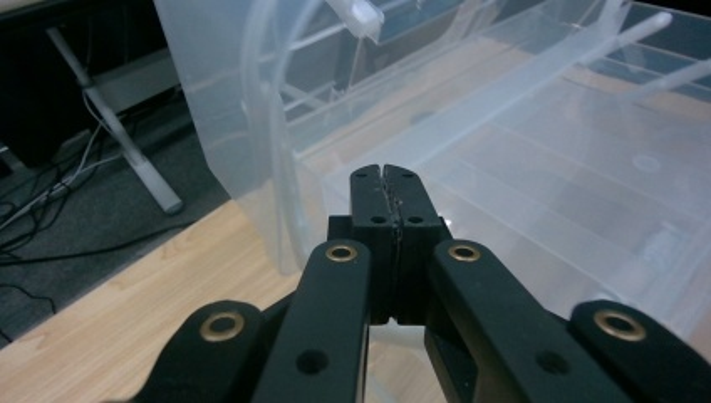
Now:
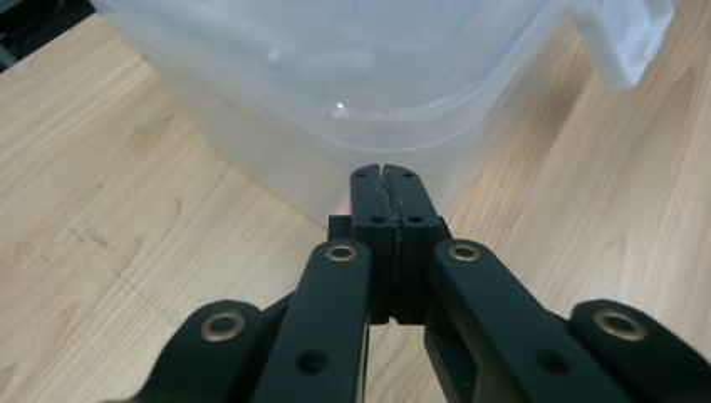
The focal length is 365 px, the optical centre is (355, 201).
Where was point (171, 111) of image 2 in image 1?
hidden
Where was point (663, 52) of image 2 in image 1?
out of view
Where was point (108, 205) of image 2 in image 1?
out of view
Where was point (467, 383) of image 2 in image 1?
on the gripper
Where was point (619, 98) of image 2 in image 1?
out of view
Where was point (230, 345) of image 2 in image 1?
on the gripper
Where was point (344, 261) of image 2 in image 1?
on the gripper
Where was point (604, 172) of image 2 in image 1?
out of view
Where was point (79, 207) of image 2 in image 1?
out of view
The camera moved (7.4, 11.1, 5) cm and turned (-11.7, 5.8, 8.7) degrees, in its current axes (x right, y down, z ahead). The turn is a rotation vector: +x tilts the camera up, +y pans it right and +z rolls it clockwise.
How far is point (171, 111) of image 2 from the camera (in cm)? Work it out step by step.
In image 1: hidden, so can't triangulate
Depth ≈ 27.1 cm
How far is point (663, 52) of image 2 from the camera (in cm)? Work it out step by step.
In image 1: out of view, so can't triangulate
Depth ≈ 25.6 cm
